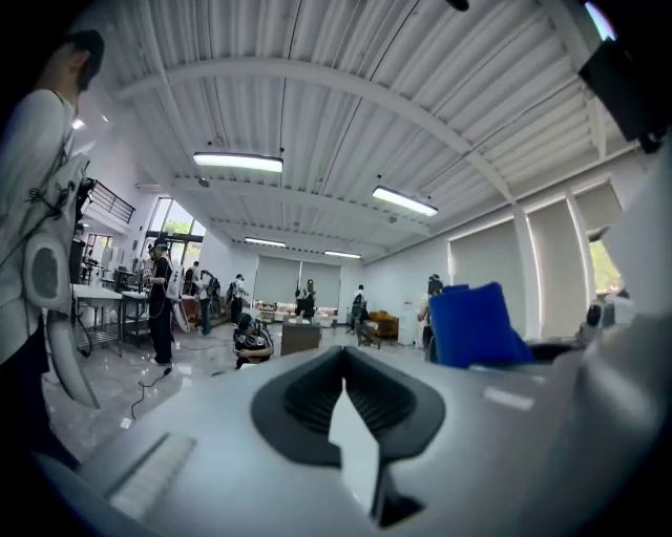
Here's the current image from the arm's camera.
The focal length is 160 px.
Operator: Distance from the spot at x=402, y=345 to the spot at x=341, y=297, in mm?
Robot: 2530 millimeters.
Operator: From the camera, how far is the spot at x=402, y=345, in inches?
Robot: 147.5 inches.
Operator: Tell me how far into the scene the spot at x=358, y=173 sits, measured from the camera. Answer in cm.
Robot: 230.4 centimeters.
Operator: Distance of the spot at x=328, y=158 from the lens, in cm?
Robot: 204.1 centimeters.
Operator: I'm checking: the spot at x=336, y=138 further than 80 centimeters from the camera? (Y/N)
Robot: Y.
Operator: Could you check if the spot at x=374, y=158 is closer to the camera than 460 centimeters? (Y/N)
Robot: Y.
